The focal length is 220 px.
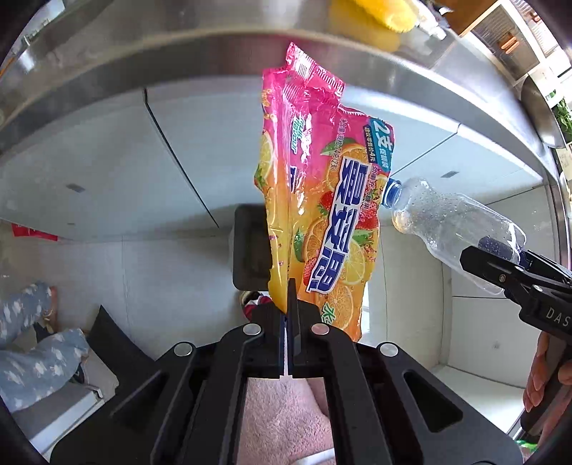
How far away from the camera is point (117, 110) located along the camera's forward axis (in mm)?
136

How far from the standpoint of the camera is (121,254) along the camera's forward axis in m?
0.729

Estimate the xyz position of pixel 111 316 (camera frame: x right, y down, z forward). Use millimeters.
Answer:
(-755, 371, 671)

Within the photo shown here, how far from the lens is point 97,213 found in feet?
1.290

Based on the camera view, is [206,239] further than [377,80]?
Yes

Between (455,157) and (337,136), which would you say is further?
(455,157)

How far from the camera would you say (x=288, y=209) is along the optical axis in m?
0.089

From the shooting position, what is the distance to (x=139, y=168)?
0.254 meters

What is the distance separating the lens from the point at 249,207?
51.4 centimetres

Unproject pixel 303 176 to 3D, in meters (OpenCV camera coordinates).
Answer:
(0.009, -0.029, 0.116)

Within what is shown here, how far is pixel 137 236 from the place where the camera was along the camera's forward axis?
0.743 m

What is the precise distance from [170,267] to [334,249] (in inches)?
32.06

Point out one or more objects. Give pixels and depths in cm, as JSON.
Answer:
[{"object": "dark bin", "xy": [250, 250], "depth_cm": 51.0}, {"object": "candy wrapper", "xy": [321, 200], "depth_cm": 12.1}]

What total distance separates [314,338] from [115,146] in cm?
27.9

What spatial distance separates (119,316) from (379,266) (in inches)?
46.29

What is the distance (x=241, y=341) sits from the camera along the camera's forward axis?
0.069 m

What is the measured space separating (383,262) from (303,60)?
3.243 feet

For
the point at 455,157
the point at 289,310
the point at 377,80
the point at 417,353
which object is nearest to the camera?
the point at 289,310
